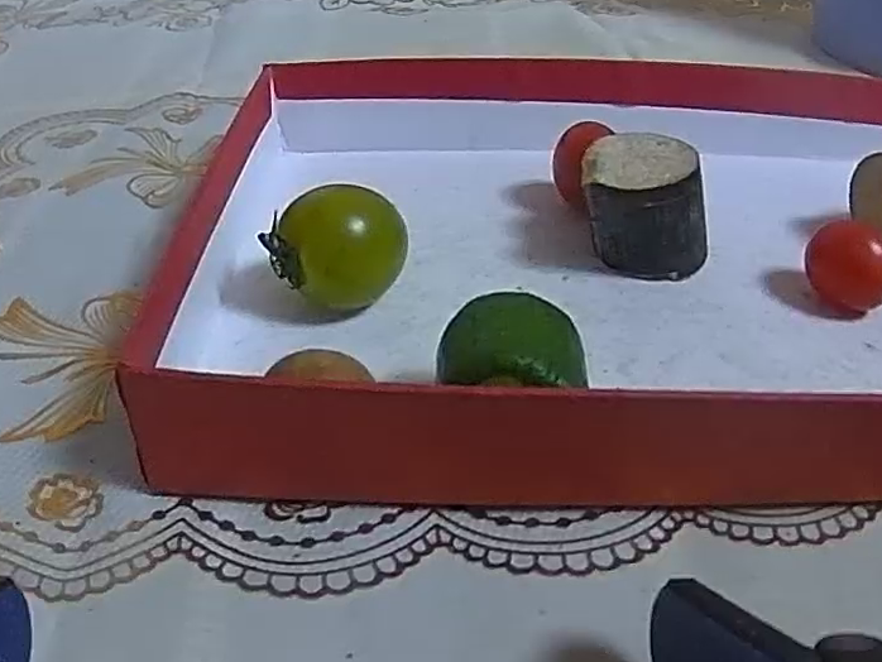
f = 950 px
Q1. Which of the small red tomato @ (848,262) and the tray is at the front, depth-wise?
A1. The tray.

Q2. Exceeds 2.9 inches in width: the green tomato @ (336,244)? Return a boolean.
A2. False

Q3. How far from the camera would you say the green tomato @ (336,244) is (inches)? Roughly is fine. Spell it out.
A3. Nine inches.

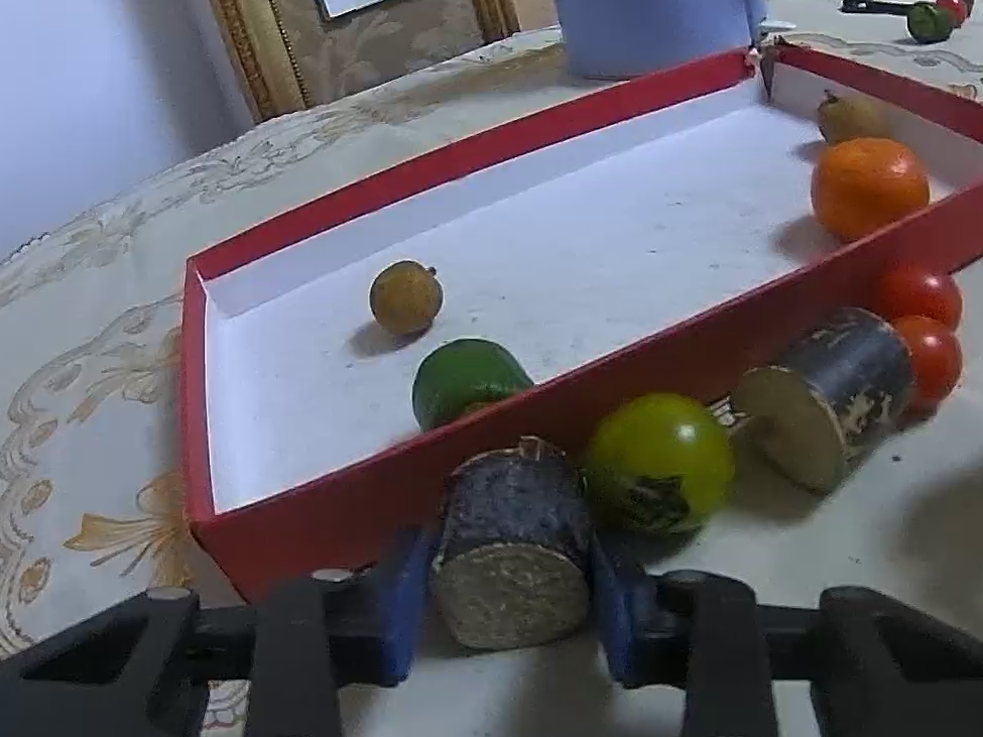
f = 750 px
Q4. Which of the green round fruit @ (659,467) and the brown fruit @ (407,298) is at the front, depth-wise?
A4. The green round fruit.

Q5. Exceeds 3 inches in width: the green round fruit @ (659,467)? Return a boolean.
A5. False

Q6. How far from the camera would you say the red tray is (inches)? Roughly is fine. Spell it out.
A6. Thirteen inches.

